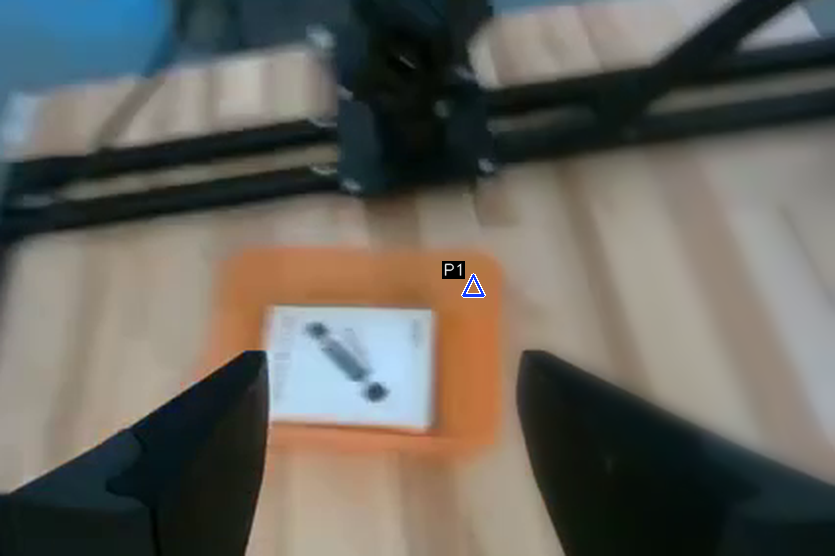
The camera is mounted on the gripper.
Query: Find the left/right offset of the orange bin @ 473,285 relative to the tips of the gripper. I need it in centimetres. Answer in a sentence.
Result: The side offset from the fingertips to the orange bin @ 473,285 works out to 8.5 cm right.
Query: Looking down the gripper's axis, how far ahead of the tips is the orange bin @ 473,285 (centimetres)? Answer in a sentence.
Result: In the pointing direction, the distance still to close between the jaws and the orange bin @ 473,285 is 33.7 cm.
